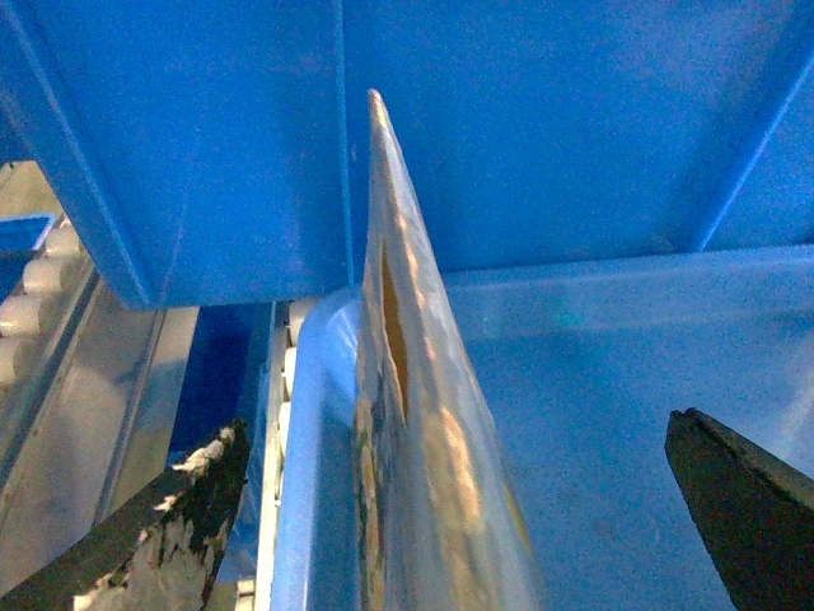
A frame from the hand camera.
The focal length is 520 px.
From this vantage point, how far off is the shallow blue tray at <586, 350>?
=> Somewhere near 0.278 m.
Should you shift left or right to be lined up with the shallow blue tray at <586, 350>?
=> Right, as far as I can tell.
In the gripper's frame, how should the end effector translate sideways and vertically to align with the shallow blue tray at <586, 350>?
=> Move the gripper 0.082 m right and 0.086 m down.
